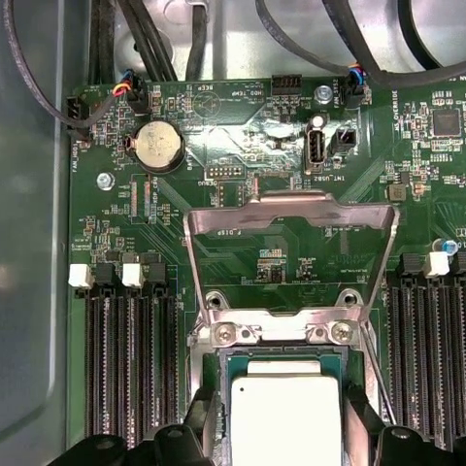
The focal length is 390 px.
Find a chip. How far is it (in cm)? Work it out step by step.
Location: (447, 118)
Edges: (433, 122), (460, 122)
Apparent size = 460 - 433 = 27 px
Actual size ≈ 1.1 cm
Depth = focal length · actual size / apparent size = 390 · 1.1 / 27 = 15.9 cm
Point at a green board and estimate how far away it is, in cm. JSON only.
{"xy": [427, 140], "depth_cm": 16.3}
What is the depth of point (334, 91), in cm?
16.5
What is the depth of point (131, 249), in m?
0.163
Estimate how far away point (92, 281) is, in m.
0.152
